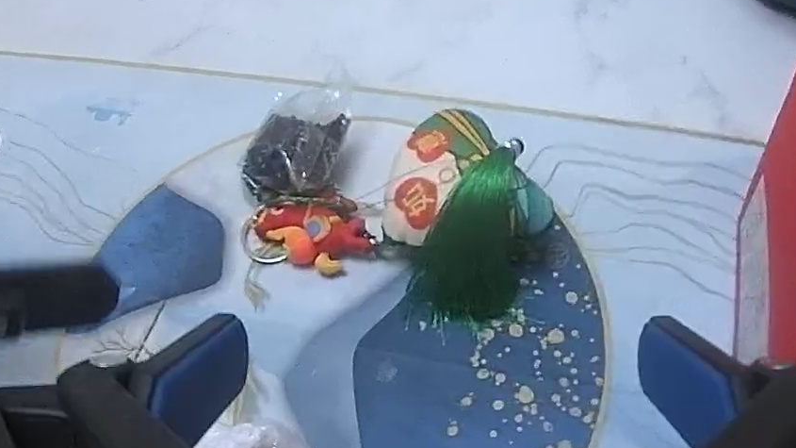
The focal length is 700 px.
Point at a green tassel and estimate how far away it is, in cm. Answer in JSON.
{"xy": [472, 253], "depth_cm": 28.5}
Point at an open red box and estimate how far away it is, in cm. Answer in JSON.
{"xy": [793, 198], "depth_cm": 23.2}
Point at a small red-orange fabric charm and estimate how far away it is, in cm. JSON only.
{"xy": [306, 233], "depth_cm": 31.2}
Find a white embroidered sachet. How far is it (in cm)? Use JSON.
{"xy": [430, 188], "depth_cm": 29.5}
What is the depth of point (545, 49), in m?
0.405
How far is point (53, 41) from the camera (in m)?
0.439
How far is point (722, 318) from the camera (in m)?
0.288
